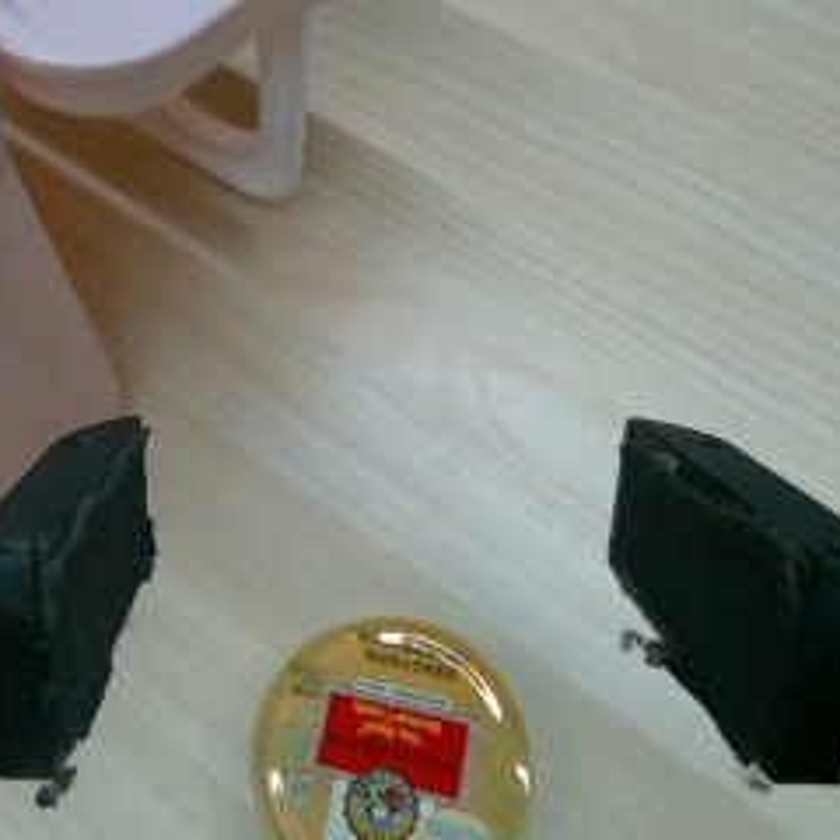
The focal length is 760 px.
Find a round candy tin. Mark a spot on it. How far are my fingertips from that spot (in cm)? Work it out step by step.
Where the fingertips would meet: pixel (374, 463), depth ~ 11.2 cm
Round candy tin: pixel (390, 750), depth ~ 18.7 cm
Ahead = object depth - fingertip depth = 18.7 - 11.2 = 7.5 cm
Right of the fingertips ~ 1.0 cm
Down from the fingertips ~ 7.5 cm
Straight-line distance = sqrt(ahead**2 + right**2 + down**2) = sqrt(7.5**2 + 1.0**2 + 7.5**2) = 10.7 cm
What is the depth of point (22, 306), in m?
0.16
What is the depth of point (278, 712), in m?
0.19
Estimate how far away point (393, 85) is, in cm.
30.7
